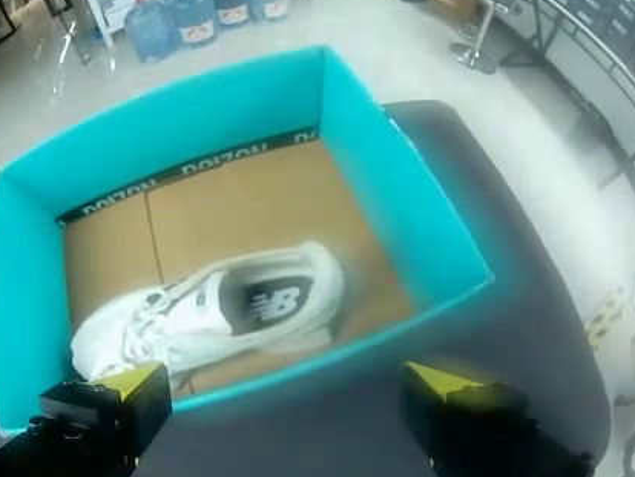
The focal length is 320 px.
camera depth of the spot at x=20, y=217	25.4 centimeters
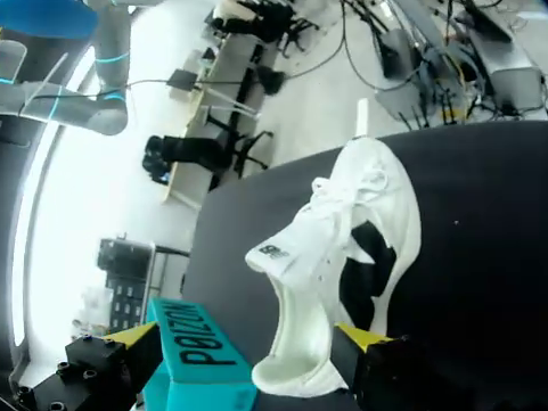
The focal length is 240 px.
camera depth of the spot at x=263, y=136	254.7 centimeters
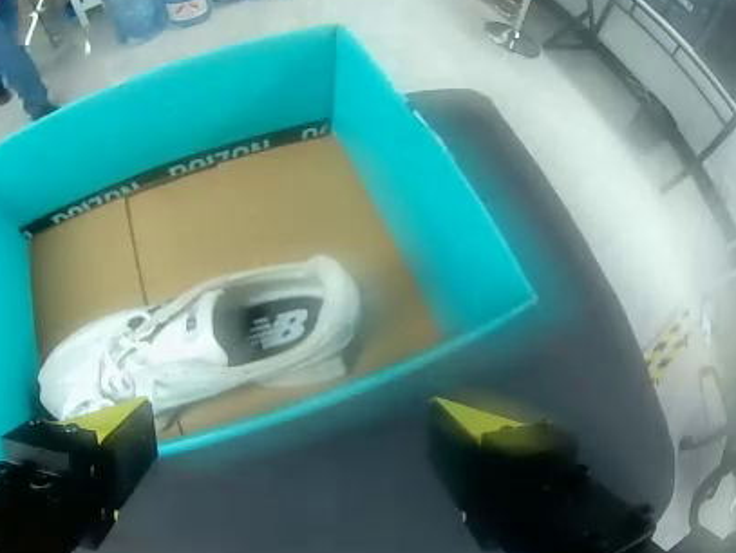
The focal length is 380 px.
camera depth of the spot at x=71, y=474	5.1 centimeters
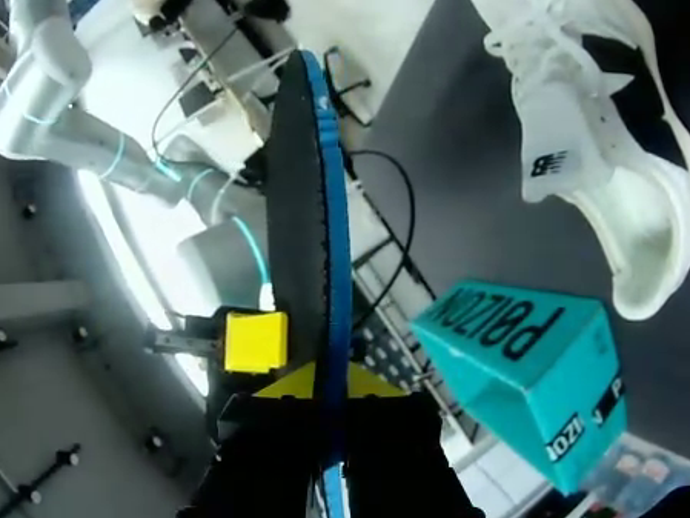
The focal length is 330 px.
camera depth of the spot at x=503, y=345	39.6 centimeters
